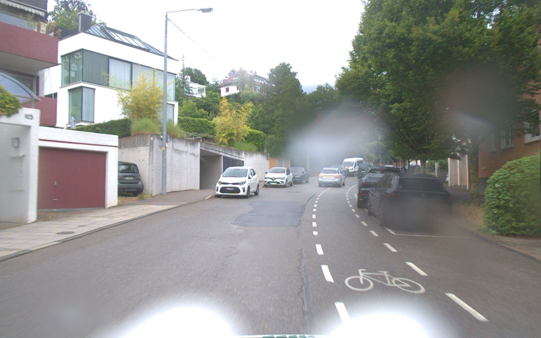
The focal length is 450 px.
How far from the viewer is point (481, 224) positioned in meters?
12.5

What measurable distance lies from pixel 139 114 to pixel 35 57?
697 centimetres

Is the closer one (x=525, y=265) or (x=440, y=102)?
(x=525, y=265)

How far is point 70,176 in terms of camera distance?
16.4 metres

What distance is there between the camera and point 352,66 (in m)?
21.9

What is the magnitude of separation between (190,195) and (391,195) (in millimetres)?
12649

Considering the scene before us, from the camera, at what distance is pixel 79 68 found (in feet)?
123

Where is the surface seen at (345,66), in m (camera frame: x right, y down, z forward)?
(3.65, -4.95, 23.66)

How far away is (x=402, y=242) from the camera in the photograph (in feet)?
32.8

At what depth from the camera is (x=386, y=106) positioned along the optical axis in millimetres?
19517

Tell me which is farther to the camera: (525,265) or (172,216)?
(172,216)

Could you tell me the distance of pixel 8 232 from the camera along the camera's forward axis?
10.3 metres

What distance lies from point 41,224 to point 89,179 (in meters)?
5.40

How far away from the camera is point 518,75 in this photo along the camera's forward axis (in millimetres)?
12689

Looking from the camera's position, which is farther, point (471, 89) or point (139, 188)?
point (139, 188)

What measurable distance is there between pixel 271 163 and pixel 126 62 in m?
19.5

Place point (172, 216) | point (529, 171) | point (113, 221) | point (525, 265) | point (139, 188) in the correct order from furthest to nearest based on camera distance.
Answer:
point (139, 188), point (172, 216), point (113, 221), point (529, 171), point (525, 265)

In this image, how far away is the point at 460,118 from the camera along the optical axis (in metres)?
14.4

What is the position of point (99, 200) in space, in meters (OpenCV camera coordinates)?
(-6.64, 1.23, 17.22)

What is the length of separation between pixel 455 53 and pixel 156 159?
14.2 m

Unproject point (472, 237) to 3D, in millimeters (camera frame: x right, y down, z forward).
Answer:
(4863, 1672, 11224)

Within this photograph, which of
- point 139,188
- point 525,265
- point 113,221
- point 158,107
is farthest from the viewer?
point 158,107

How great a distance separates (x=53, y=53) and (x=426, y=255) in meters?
18.4
